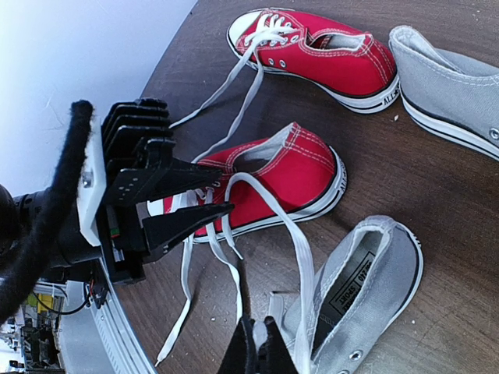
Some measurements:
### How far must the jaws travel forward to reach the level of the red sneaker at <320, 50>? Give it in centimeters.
14.8 cm forward.

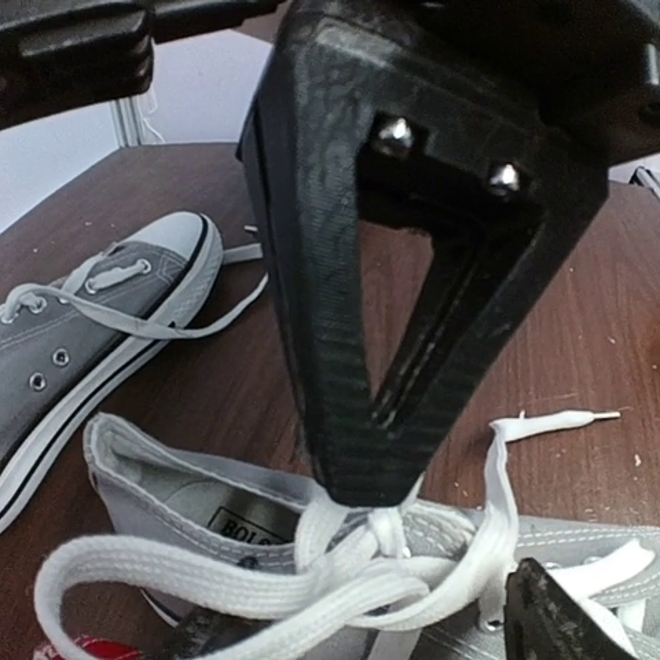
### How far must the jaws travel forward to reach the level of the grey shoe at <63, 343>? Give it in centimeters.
10.6 cm forward.

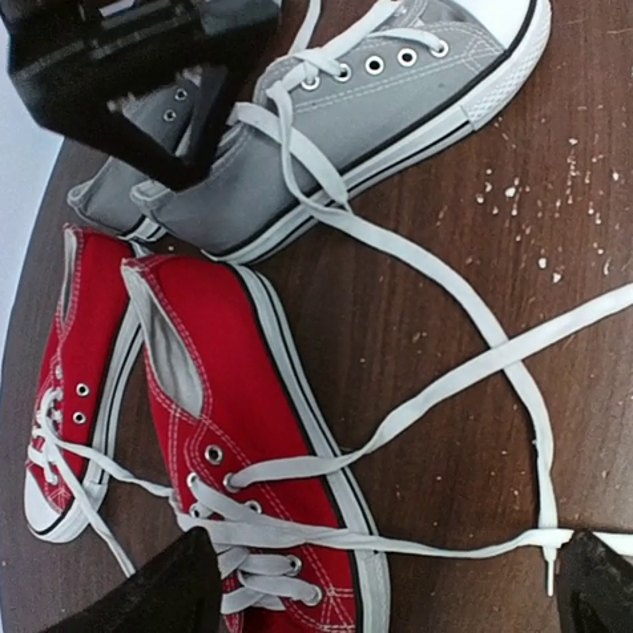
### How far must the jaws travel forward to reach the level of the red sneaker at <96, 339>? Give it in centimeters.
15.9 cm forward.

